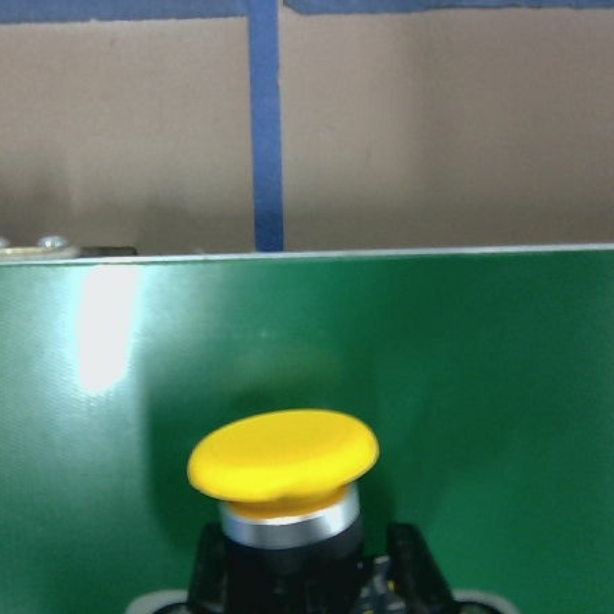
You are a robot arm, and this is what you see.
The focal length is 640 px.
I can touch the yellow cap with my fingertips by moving 9 mm to the left, 35 mm up and 27 mm back.
